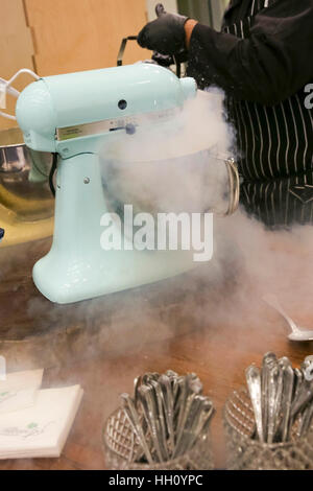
Give me the width of the black glove near (x=165, y=34), please. In cm, please. Roughly is fine. Digits only. -> 10
